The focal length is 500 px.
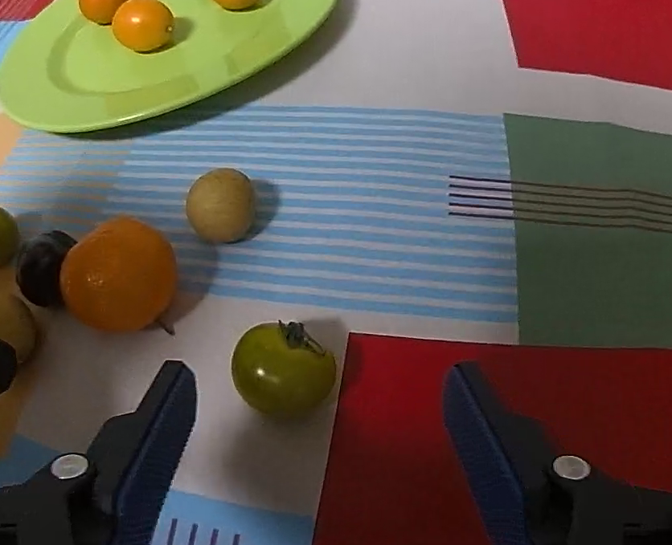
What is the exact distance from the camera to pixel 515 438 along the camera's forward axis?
0.272ft

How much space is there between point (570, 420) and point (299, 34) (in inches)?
7.80

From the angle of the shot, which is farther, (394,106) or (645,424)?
(394,106)

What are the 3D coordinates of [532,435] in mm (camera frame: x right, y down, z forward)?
(36, 31, 83)

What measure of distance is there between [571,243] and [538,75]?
0.101 m

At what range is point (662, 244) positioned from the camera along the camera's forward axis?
6.48 inches

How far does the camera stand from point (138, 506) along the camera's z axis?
7.3cm

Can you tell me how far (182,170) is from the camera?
0.202m

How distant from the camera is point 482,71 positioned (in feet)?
0.725

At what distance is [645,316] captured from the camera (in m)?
0.151

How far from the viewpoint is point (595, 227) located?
0.171 meters

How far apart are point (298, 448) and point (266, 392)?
0.076 ft

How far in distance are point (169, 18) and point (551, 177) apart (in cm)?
21.0

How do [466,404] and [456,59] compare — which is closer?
[466,404]

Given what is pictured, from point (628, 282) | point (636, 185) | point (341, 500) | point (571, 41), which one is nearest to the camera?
point (341, 500)

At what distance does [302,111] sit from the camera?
0.702 feet

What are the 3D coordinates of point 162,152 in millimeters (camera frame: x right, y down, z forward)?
(-78, -53, 208)

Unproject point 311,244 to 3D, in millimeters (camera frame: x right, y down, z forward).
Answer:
(-9, -10, 178)

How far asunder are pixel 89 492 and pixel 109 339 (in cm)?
10.4

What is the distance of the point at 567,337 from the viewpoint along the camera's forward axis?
15.1cm

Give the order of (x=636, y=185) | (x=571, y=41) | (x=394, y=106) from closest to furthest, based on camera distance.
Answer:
(x=636, y=185) → (x=394, y=106) → (x=571, y=41)

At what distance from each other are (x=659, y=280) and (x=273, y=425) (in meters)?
0.146
